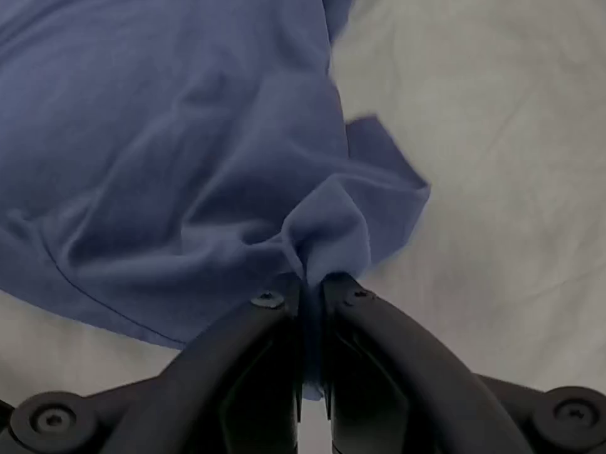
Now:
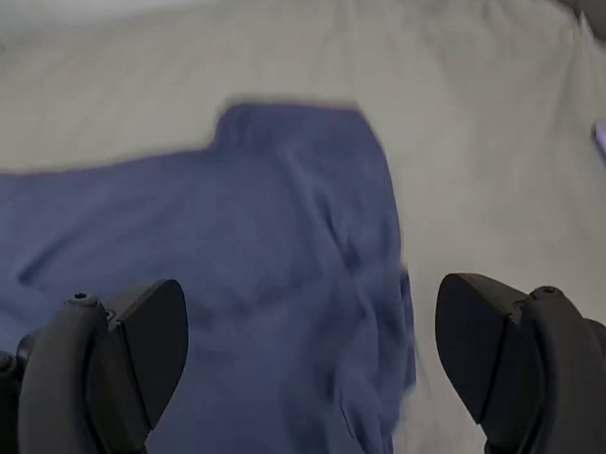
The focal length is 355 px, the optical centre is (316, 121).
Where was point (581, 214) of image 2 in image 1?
[597, 40]
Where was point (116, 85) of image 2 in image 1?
out of view
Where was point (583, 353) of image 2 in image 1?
on the gripper
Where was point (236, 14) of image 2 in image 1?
out of view
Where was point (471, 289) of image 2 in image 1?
on the gripper
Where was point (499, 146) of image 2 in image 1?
out of view
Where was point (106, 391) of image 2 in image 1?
on the gripper
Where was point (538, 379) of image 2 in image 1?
on the gripper
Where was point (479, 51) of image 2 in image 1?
out of view
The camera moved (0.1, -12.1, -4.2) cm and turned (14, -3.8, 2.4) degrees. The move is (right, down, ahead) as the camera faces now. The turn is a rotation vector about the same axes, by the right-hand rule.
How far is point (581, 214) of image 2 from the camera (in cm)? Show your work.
Match in image 1: (597, 40)
Lens distortion: too large to triangulate
Estimated depth ≈ 29.6 cm
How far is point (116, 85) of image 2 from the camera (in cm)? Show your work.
Match in image 1: out of view, so can't triangulate
Estimated depth ≈ 63.3 cm
